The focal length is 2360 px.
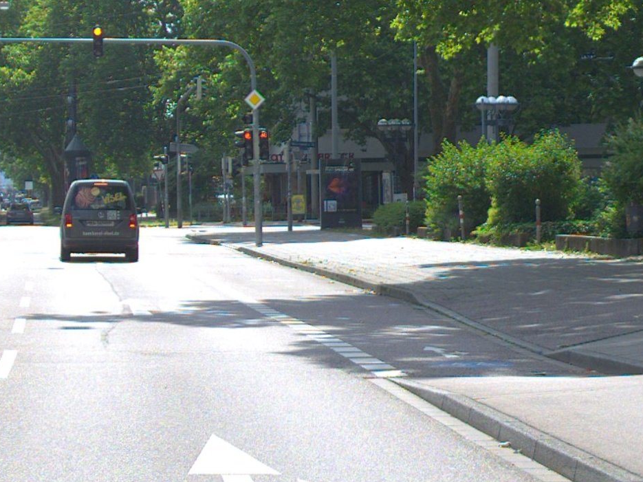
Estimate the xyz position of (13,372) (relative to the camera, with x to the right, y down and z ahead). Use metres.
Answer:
(-2.46, 1.04, 18.80)

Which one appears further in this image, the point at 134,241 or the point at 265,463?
the point at 134,241

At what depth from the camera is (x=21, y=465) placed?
1277cm

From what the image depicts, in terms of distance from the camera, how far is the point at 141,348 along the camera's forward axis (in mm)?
21655

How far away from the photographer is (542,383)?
57.1 feet

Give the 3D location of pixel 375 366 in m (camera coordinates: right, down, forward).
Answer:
(0.46, 1.06, 19.97)

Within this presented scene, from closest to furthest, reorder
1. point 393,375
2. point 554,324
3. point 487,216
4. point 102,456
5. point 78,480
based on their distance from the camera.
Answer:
point 78,480, point 102,456, point 393,375, point 554,324, point 487,216

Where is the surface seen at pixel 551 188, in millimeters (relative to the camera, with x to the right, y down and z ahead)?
(5133, -1175, 52445)

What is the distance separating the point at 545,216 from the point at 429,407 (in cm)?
3637

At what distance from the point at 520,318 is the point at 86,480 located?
584 inches

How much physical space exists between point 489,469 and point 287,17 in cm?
6421

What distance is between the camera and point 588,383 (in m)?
16.9

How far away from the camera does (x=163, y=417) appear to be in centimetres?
1548

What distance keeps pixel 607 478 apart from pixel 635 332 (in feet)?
36.4

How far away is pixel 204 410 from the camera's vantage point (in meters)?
16.0

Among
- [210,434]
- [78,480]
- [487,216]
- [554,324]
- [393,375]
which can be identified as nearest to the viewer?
[78,480]

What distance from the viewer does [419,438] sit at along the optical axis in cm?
1434

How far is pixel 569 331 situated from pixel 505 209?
35.1 m

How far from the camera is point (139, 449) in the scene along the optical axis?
1377cm

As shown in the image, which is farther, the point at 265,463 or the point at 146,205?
the point at 146,205

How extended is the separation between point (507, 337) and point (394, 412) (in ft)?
25.4

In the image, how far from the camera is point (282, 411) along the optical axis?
627 inches

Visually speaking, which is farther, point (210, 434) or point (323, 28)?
point (323, 28)
